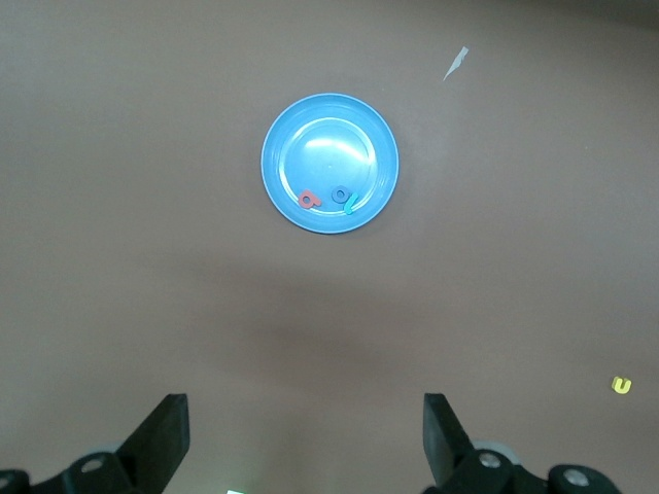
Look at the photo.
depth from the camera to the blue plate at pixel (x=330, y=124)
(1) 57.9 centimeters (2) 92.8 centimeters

1

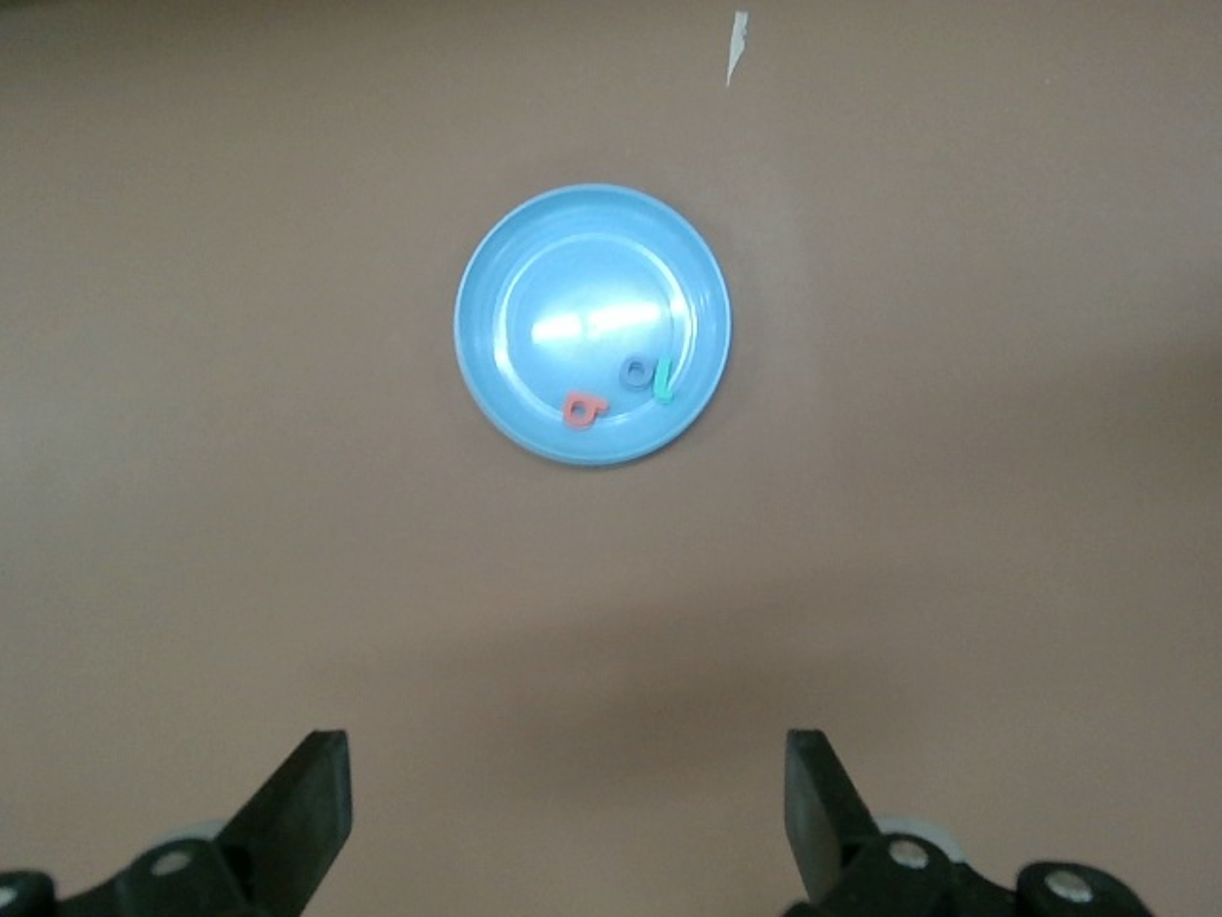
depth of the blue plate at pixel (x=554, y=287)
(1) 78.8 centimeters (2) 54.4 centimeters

2

